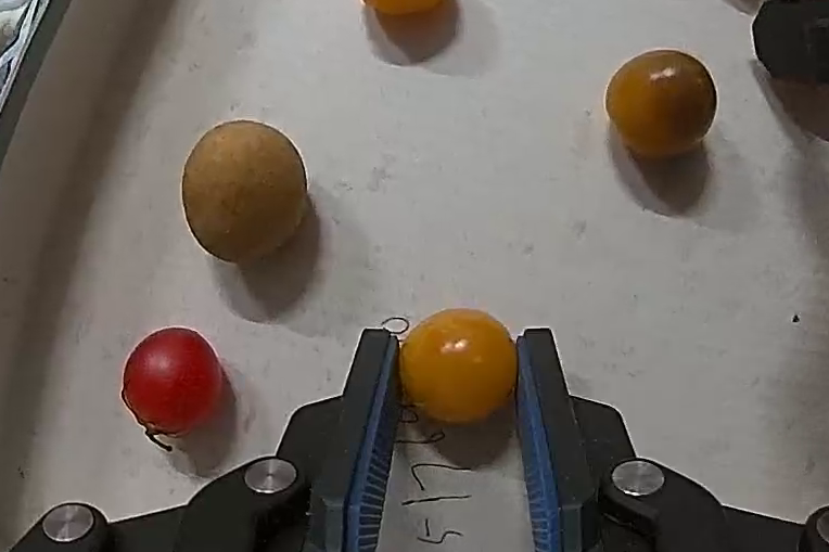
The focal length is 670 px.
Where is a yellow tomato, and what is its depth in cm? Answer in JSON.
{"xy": [456, 366], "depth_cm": 11.2}
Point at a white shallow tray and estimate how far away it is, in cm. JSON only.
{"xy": [762, 395], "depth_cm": 12.9}
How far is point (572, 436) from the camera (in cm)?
8.8
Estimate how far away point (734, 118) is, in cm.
14.6
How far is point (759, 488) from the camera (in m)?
0.124
